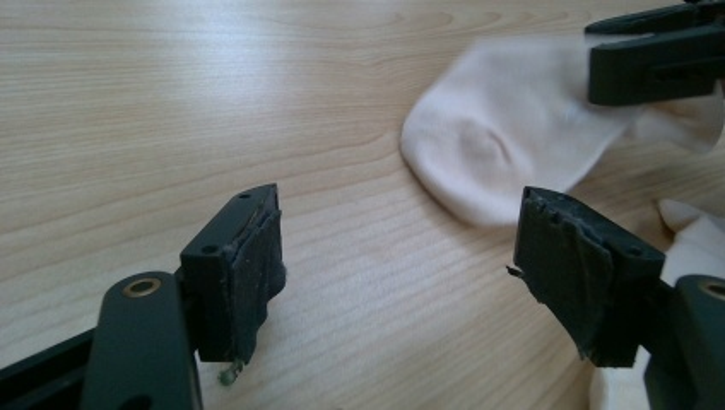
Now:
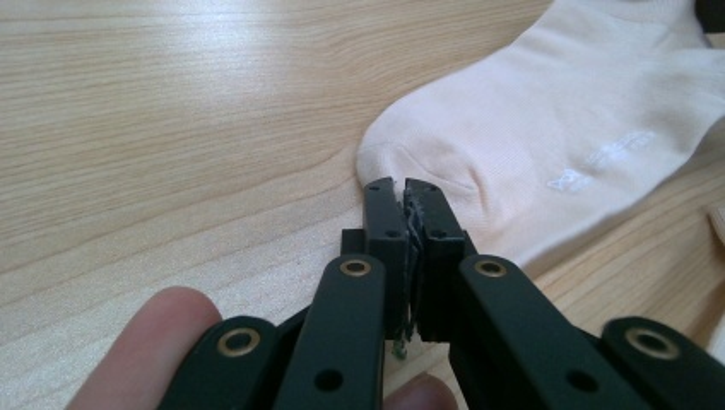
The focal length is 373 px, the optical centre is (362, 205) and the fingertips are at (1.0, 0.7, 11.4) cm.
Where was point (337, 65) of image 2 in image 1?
[378, 78]
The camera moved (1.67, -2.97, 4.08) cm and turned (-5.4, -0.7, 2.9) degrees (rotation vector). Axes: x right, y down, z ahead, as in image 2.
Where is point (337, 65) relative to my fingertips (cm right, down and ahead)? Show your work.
Same point in image 1: (378, 78)
Lens distortion: small
Without the rotation = (378, 78) rotated by (5.4, 0.7, -2.9) degrees = (376, 36)
Disparity in x = 376 - 337 = 39 px
Pixels from centre = 376 - 362 = 14 px
Depth = (focal length * move right - pixels from centre * move ahead) / disparity = (373 * 1.67 - 14 * 4.08) / 39 = (622.91 - 57.12) / 39 = 565.79 / 39 = 14.5 cm
Right of the camera = (x - centre x) * depth / focal length = (337 - 362) * 14.5 / 373 = -1.0 cm
Down from the camera = (y - centre y) * depth / focal length = (65 - 205) * 14.5 / 373 = -5.4 cm
Offset = (right, down, depth) - fingertips = (-1.0, -5.4, 14.5) - (1.0, 0.7, 11.4) = (-2.0, -6.1, 3.1) cm
Between the fingers? no
